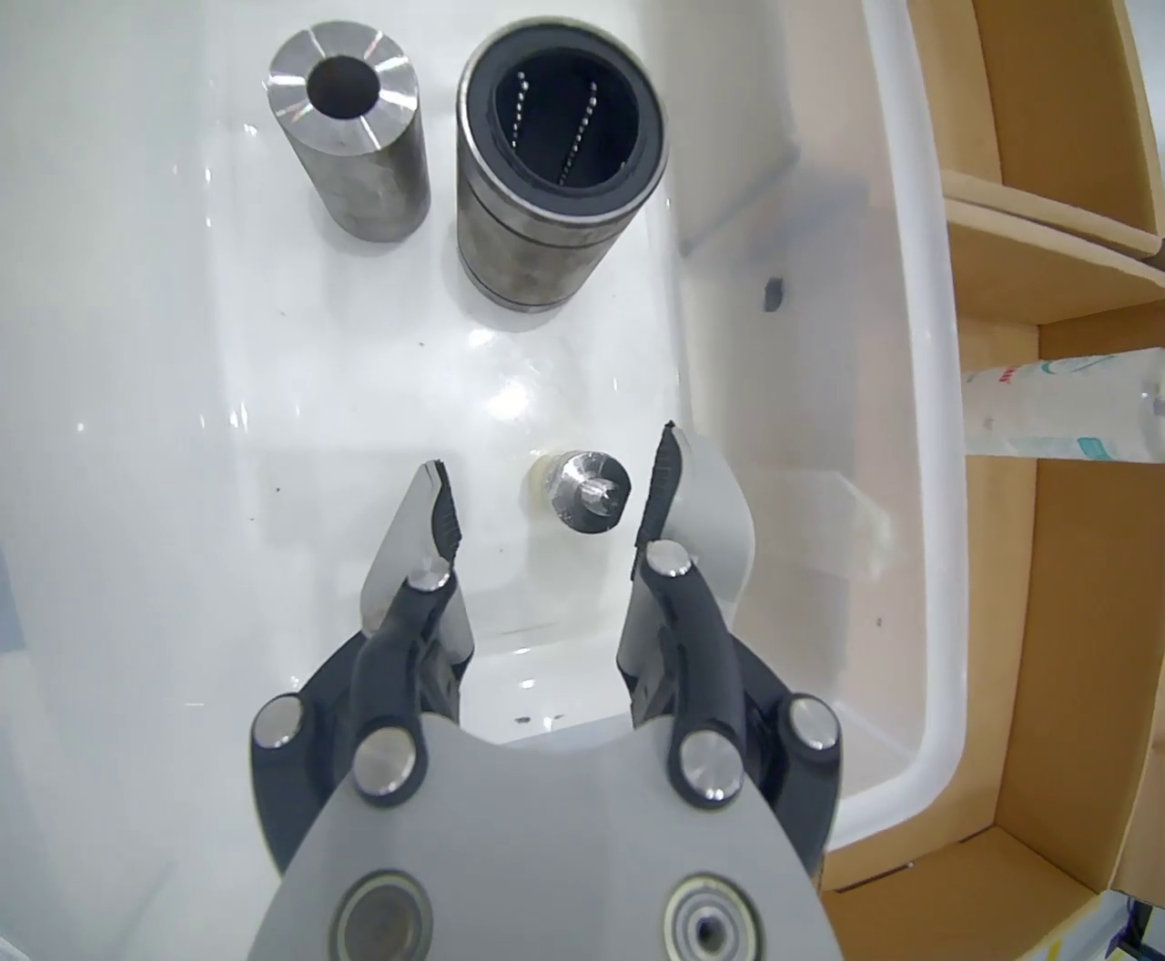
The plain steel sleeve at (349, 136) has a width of 3.7 centimetres.
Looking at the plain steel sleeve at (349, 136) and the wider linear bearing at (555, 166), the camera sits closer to the plain steel sleeve.
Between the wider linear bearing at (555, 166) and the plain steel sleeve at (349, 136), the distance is 5.8 centimetres.
